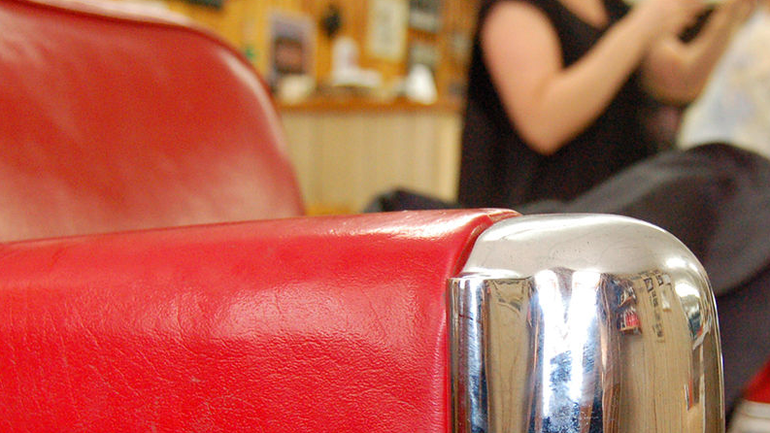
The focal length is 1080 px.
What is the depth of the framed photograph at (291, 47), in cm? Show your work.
Opposite edges: (274, 12), (272, 84)
Real size ≈ 36.7 cm
Size in the image = √((274 − 272)² + (84 − 12)²) = 72 px
Depth = focal length × real size / size in the image = 1080 × 36.7 / 72 = 550.5 cm
